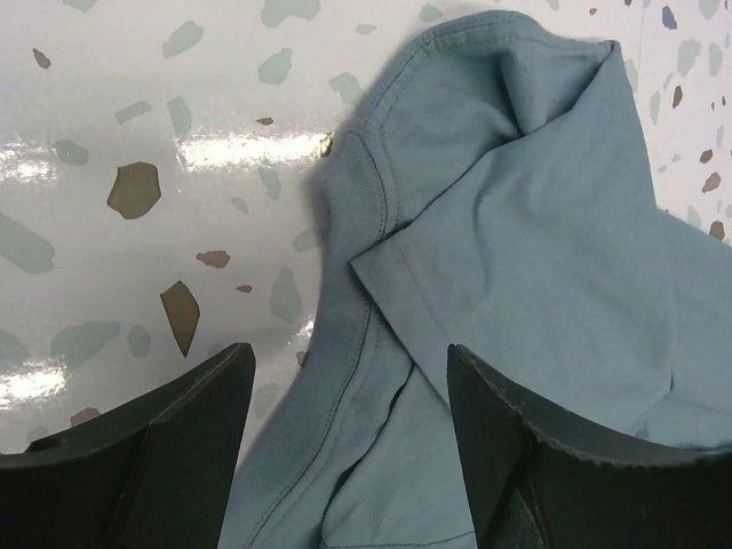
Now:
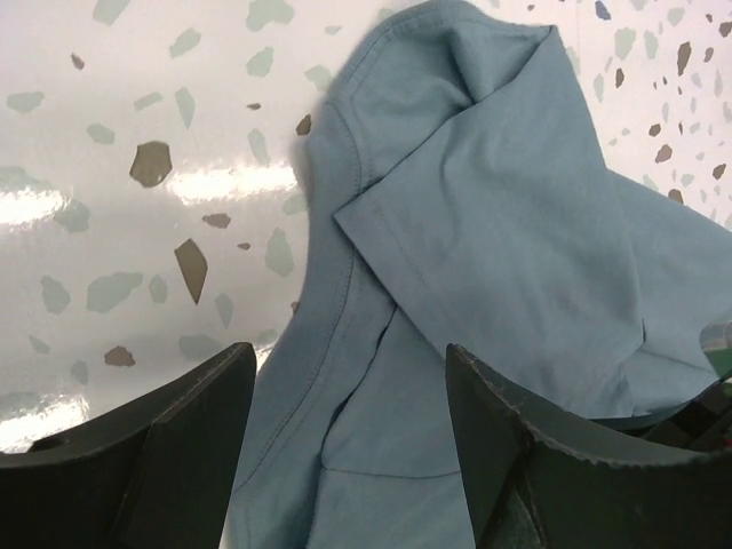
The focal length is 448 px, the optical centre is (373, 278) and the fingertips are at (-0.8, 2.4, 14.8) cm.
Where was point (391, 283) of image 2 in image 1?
[411, 340]
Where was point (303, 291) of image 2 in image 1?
[312, 342]
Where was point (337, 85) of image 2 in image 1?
[366, 105]
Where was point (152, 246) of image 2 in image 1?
[133, 290]
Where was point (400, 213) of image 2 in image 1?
[426, 262]
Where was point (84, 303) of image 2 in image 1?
[46, 359]
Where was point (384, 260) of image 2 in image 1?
[405, 315]
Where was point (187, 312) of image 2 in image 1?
[173, 366]
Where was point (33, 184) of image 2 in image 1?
out of view
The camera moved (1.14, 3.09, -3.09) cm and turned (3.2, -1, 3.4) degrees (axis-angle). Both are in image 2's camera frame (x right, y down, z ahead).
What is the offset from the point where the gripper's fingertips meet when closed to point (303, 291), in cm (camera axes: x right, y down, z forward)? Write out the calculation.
In image 1: (312, 342)
Lens distortion: small
With the camera's turn undone = (312, 342) rotated by (-3.2, 1, -3.4) degrees = (324, 371)
Shift in y = 371 − 291 = 80 px
Pixels from centre = 371 − 278 = 93 px
Depth = (focal length × move down − pixels from centre × move ahead) / shift = (448 × 3.09 − 93 × (-3.09)) / 80 = (1384.32 − (-287.37)) / 80 = 1671.69 / 80 = 20.9 cm
Right of the camera = (x − centre x) × depth / focal length = (303 − 373) × 20.9 / 448 = -3.3 cm
Down from the camera = (y − centre y) × depth / focal length = (291 − 278) × 20.9 / 448 = 0.6 cm
From the fingertips = (right, down, depth) − fingertips = (-3.3, 0.6, 20.9) − (-0.8, 2.4, 14.8) = (-2.5, -1.8, 6.1) cm
Is that point where the fingertips would close? no
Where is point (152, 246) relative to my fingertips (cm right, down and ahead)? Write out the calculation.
In image 1: (133, 290)
Lens distortion: small
With the camera's turn undone = (133, 290) rotated by (-3.2, 1, -3.4) degrees = (144, 329)
Shift in y = 329 − 246 = 83 px
Pixels from centre = 329 − 278 = 51 px
Depth = (focal length × move down − pixels from centre × move ahead) / shift = (448 × 3.09 − 51 × (-3.09)) / 83 = (1384.32 − (-157.59)) / 83 = 1541.91 / 83 = 18.6 cm
Right of the camera = (x − centre x) × depth / focal length = (152 − 373) × 18.6 / 448 = -9.2 cm
Down from the camera = (y − centre y) × depth / focal length = (246 − 278) × 18.6 / 448 = -1.3 cm
From the fingertips = (right, down, depth) − fingertips = (-9.2, -1.3, 18.6) − (-0.8, 2.4, 14.8) = (-8.4, -3.7, 3.8) cm
Is that point where the fingertips would close? no
